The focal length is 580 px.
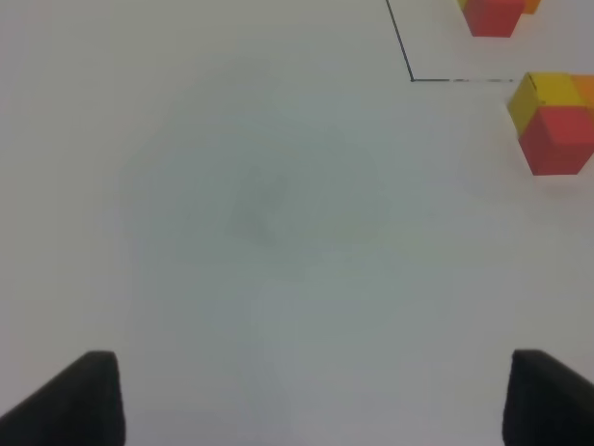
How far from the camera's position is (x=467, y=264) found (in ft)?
1.37

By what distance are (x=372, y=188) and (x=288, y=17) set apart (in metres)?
0.21

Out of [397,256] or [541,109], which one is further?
[541,109]

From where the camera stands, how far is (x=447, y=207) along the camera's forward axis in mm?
445

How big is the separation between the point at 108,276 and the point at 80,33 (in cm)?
24.7

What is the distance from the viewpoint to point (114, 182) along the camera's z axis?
1.407 ft

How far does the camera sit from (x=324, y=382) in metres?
0.36

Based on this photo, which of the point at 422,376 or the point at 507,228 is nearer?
the point at 422,376

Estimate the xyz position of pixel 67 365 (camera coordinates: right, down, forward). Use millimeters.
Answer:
(-136, 84, 350)

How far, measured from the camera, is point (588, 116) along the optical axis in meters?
0.46

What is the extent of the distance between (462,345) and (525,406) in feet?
0.92

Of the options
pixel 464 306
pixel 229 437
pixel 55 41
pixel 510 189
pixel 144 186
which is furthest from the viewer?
pixel 55 41

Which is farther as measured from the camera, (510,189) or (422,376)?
(510,189)

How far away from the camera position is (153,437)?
33.1cm

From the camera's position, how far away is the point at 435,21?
0.57 meters

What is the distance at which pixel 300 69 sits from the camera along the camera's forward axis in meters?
0.52

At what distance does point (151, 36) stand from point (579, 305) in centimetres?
40.9

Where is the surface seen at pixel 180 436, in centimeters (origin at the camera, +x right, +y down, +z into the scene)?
(-6.6, 12.1, 33.3)

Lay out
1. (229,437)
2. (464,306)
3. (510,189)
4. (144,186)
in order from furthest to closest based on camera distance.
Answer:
(510,189)
(144,186)
(464,306)
(229,437)

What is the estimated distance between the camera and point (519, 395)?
114 millimetres

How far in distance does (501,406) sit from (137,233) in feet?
0.86

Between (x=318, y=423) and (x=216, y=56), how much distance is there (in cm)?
32.5

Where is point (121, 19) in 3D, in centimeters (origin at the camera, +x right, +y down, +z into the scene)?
(-15.7, -18.2, 53.2)
